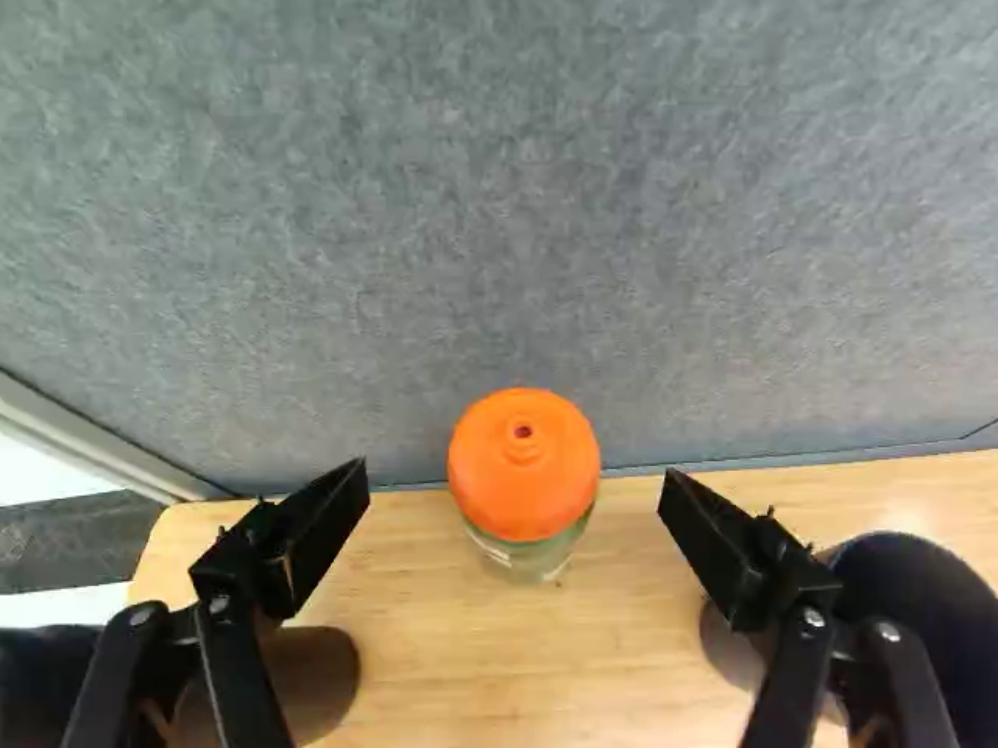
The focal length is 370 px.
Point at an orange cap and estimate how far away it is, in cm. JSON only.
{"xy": [524, 451], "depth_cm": 15.2}
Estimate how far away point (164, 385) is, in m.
0.238
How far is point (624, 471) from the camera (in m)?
0.377
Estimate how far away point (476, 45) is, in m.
0.111
